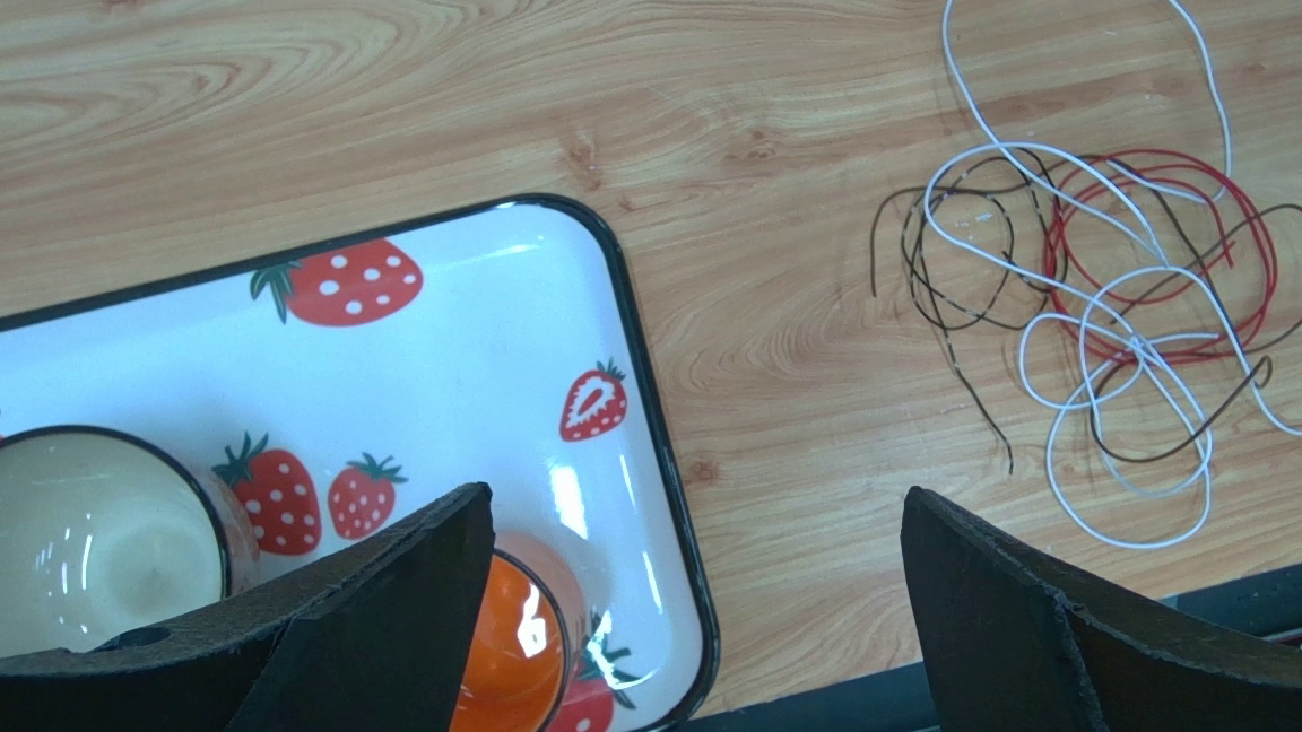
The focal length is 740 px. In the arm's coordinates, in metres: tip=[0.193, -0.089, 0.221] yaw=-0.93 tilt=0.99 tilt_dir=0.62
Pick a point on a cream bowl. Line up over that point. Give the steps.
Cream bowl: pixel (70, 534)
Spot straight below the gripper: (688, 503)
Error right in the image ≈ -0.274 m
Error up in the image ≈ -0.018 m
Image right, in the arm's axes = (cos(yaw), sin(yaw)) = (cos(-0.93), sin(-0.93)) = (0.598, -0.802)
Image up, in the arm's axes = (-sin(yaw), cos(yaw)) = (0.802, 0.598)
Move = error right × image right + error up × image up = -0.274 × (0.598, -0.802) + (-0.018) × (0.802, 0.598) = (-0.178, 0.209) m
Goal = tip + move = (0.193, -0.089) + (-0.178, 0.209) = (0.015, 0.120) m
Distance to move = √((-0.178)² + 0.209²) = 0.275 m
Lined up before the move (within 0.02 m)? 0.275 ≥ 0.02, so no
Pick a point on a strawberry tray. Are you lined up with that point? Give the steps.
Strawberry tray: pixel (638, 364)
Spot straight below the gripper: (688, 503)
Error right in the image ≈ -0.025 m
Error up in the image ≈ 0.066 m
Image right, in the arm's axes = (cos(yaw), sin(yaw)) = (cos(-0.93), sin(-0.93)) = (0.598, -0.802)
Image up, in the arm's axes = (-sin(yaw), cos(yaw)) = (0.802, 0.598)
Move = error right × image right + error up × image up = -0.025 × (0.598, -0.802) + 0.066 × (0.802, 0.598) = (0.038, 0.060) m
Goal = tip + move = (0.193, -0.089) + (0.038, 0.060) = (0.231, -0.029) m
Distance to move = √(0.038² + 0.060²) = 0.071 m
Lined up (within 0.02 m)? 0.071 ≥ 0.02, so no
